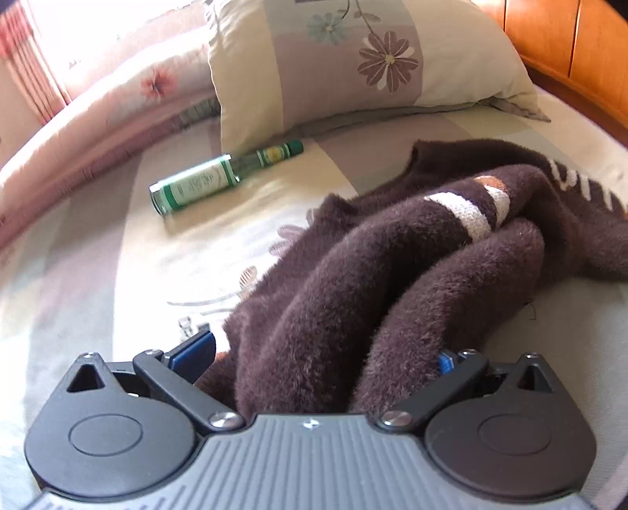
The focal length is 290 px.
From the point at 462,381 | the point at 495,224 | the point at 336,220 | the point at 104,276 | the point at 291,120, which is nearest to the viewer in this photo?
the point at 462,381

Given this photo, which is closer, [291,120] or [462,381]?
[462,381]

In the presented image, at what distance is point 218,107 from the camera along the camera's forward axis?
0.57 m

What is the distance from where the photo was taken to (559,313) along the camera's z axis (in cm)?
20.6

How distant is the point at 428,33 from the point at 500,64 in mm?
166

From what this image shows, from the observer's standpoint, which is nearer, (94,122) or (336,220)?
(336,220)

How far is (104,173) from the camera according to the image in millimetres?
557

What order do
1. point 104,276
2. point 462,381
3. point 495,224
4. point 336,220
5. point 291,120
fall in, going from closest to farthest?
point 462,381
point 495,224
point 336,220
point 104,276
point 291,120

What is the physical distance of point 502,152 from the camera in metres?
0.29

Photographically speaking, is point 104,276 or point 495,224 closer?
point 495,224

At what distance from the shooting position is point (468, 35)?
348 millimetres

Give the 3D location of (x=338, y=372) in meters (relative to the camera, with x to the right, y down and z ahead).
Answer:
(0.014, 0.055, 0.141)

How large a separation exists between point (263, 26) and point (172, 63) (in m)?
0.24

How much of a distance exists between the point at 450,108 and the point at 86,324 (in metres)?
0.68

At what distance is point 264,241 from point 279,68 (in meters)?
0.26

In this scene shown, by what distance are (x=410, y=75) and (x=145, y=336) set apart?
1.706ft

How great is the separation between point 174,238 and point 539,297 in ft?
1.42

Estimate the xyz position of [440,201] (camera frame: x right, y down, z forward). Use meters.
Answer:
(0.090, -0.043, 0.185)

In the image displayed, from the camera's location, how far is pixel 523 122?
407mm

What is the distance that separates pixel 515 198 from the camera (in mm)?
198

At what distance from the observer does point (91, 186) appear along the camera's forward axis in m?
0.54

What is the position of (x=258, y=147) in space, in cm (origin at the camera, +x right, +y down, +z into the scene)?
(-8.1, -18.0, 42.3)

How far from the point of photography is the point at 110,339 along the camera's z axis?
0.28 metres
